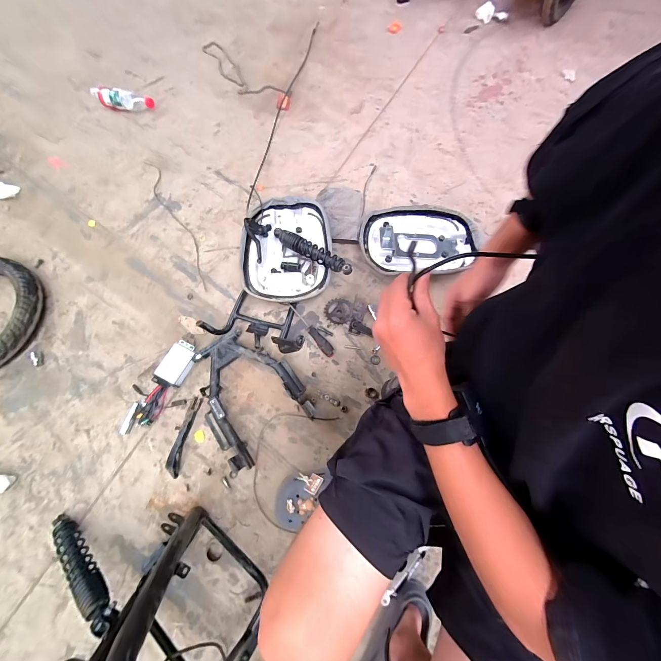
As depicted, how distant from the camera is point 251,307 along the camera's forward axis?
854 mm

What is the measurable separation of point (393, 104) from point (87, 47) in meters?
1.27

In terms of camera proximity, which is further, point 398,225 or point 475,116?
point 475,116

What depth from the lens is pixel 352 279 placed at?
2.896 ft

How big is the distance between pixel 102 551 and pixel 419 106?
172.1 cm

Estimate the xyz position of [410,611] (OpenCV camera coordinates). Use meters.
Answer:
(0.169, 0.595, 0.601)

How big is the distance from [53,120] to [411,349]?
5.256 ft

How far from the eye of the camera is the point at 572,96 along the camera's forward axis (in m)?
1.16

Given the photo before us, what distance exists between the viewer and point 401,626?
1.881 ft

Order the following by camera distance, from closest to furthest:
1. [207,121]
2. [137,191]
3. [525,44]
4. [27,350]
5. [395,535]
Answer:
1. [395,535]
2. [27,350]
3. [137,191]
4. [207,121]
5. [525,44]

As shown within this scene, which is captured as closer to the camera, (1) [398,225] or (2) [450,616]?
(2) [450,616]

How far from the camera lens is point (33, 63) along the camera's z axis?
46.38 inches

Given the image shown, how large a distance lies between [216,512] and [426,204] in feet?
3.61

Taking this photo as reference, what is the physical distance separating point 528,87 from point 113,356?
184.5 cm

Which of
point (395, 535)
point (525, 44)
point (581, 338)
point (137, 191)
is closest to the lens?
point (581, 338)

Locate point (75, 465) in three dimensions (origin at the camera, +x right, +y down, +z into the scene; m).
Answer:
(-0.651, 0.346, 0.724)

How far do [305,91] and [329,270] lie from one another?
0.85 m

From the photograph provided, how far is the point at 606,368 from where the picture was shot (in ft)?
0.62

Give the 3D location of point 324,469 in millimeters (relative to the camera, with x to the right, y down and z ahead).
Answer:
(-16, 358, 728)

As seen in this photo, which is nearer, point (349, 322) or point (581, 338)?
point (581, 338)

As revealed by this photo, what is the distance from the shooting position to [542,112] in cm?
111.1

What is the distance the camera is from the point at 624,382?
180 mm

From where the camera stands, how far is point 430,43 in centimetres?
125.6
